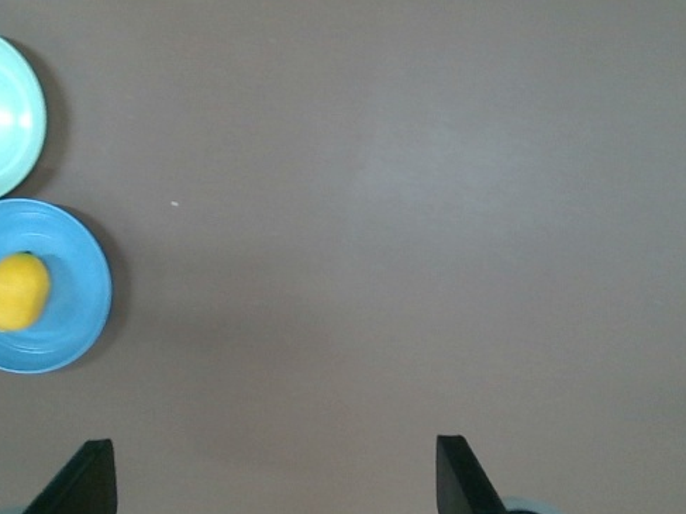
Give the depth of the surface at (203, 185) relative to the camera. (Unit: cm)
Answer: 60.4 cm or so.
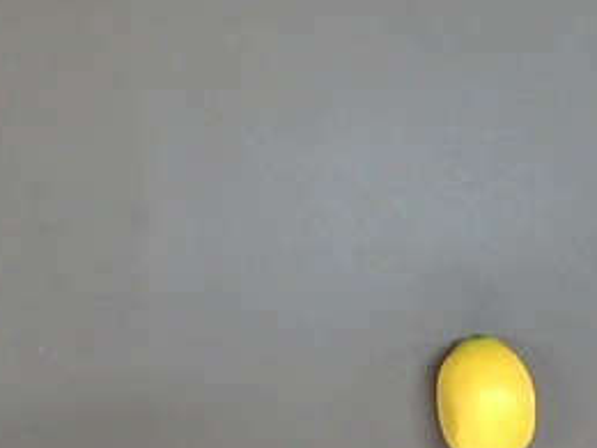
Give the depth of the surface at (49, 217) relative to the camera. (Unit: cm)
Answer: 62.2 cm or so.
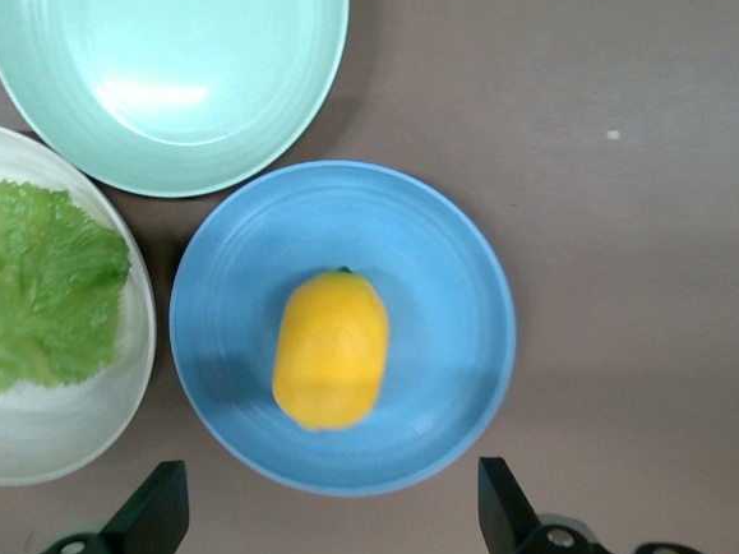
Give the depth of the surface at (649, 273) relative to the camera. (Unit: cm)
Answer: 29.0 cm or so.
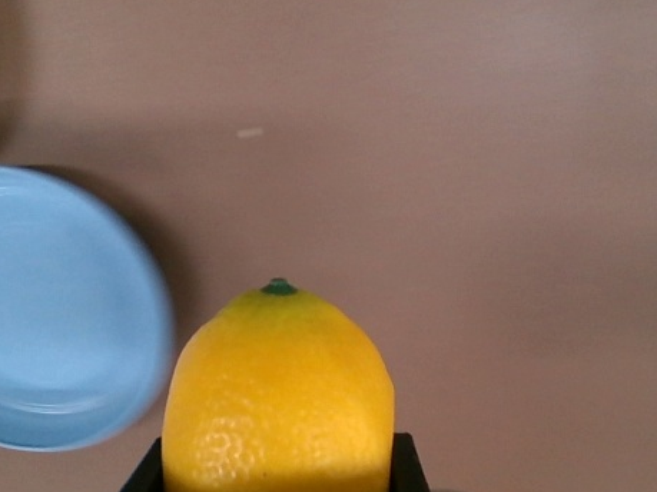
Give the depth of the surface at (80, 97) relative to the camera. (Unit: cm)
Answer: 32.7 cm or so.
